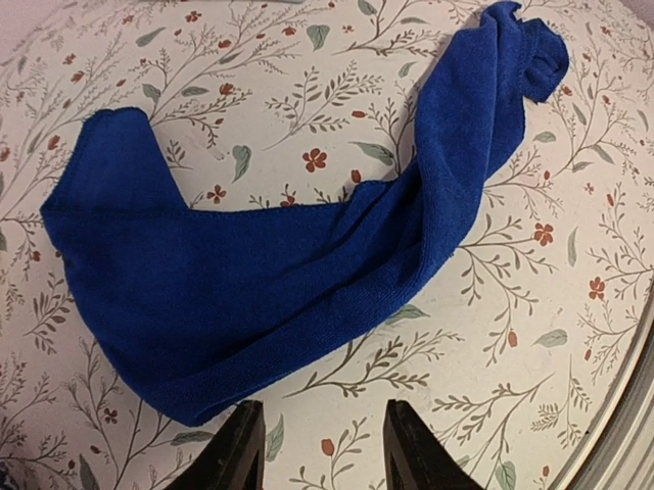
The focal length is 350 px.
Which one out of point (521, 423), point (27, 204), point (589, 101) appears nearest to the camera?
point (521, 423)

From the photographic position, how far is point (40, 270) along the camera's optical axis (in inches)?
8.09

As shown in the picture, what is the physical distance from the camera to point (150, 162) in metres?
0.21

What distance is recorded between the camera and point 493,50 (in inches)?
8.43

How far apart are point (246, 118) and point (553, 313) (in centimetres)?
25.3

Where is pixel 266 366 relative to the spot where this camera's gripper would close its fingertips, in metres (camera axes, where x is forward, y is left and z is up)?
(0.075, 0.030, -0.013)

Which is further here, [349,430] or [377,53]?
[377,53]

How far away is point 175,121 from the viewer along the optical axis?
234mm

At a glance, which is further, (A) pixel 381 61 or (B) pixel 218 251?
(A) pixel 381 61

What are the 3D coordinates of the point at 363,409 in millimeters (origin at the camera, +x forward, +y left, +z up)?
(186, -23, -99)

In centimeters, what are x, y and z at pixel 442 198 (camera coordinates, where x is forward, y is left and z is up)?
(17.8, -6.4, 2.2)

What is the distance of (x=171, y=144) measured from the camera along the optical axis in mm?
229

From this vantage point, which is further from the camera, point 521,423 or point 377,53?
point 377,53

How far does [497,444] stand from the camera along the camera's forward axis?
17.7 cm

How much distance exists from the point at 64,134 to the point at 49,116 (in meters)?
0.04

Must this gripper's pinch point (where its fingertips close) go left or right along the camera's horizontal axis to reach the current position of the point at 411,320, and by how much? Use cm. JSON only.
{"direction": "right", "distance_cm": 5.2}

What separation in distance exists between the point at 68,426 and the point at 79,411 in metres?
0.02

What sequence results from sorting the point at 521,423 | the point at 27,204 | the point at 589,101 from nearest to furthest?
1. the point at 521,423
2. the point at 27,204
3. the point at 589,101

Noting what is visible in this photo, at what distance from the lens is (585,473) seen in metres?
0.17

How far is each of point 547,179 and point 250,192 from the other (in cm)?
21.6

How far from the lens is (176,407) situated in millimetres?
162

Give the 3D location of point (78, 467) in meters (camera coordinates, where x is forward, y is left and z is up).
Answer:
(0.170, 0.176, -0.163)

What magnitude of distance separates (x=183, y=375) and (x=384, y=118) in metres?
0.21

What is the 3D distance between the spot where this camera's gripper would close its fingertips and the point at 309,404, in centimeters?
10.3

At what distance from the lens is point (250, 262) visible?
20.2 cm

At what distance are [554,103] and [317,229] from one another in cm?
23.6

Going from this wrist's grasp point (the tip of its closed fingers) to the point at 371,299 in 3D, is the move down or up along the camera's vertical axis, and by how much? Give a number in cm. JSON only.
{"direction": "up", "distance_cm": 2.2}
